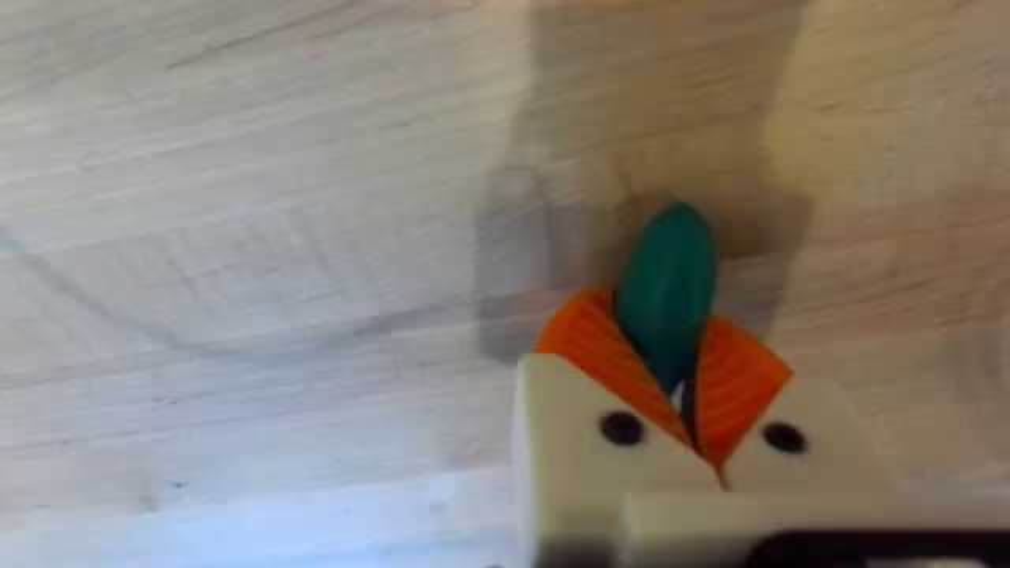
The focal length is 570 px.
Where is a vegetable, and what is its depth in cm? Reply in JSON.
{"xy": [666, 284], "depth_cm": 17.7}
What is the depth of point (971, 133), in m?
0.168
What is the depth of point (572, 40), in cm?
15.0
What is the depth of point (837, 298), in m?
0.203
